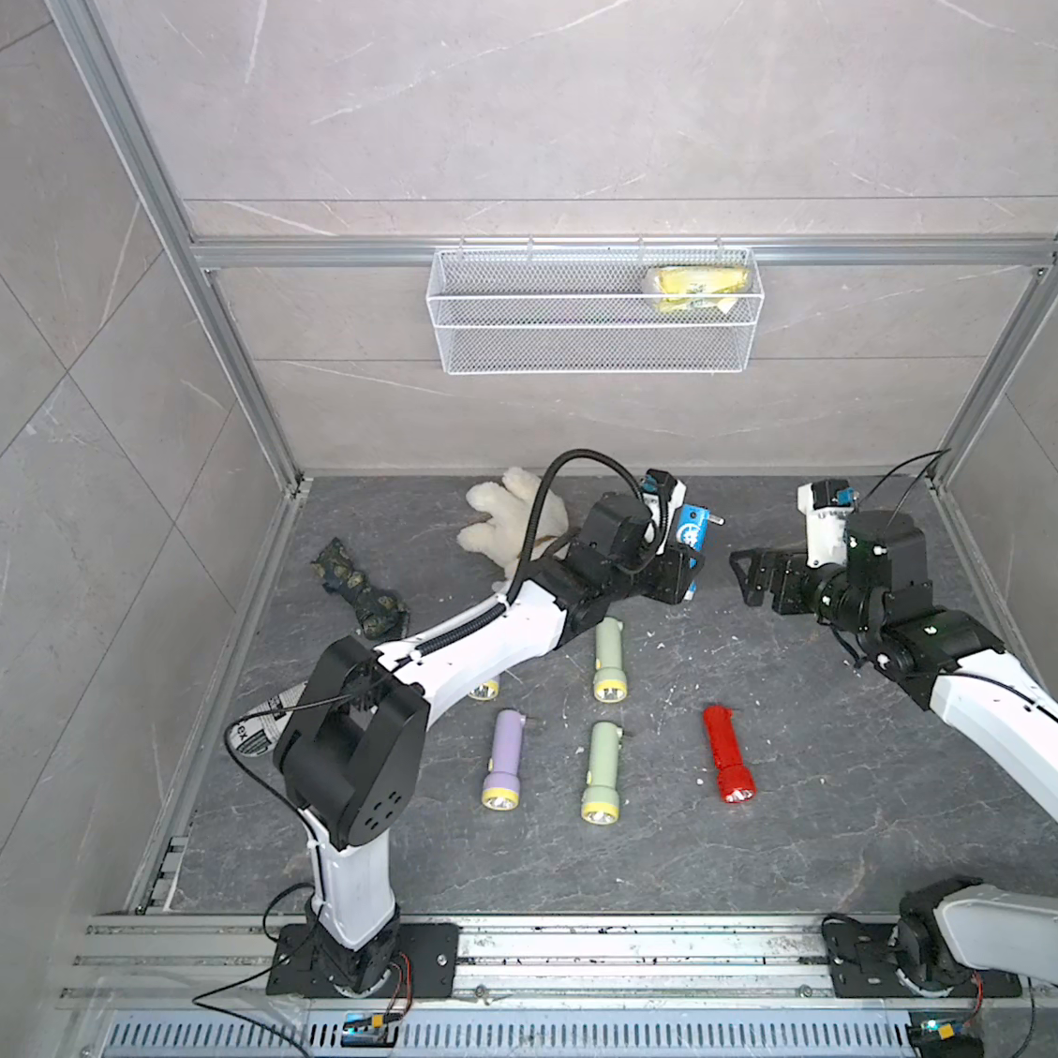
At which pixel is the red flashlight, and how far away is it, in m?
(736, 779), 0.850 m
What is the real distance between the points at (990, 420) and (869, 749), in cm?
61.5
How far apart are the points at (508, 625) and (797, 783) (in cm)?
51.6
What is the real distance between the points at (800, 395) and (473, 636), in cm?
81.3
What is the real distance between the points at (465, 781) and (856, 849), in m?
0.49
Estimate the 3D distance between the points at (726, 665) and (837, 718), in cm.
16.3
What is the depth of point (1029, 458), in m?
1.04
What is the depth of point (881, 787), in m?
0.88
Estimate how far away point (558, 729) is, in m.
0.93
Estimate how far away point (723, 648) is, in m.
1.01
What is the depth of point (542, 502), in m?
0.67
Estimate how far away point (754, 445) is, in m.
1.23
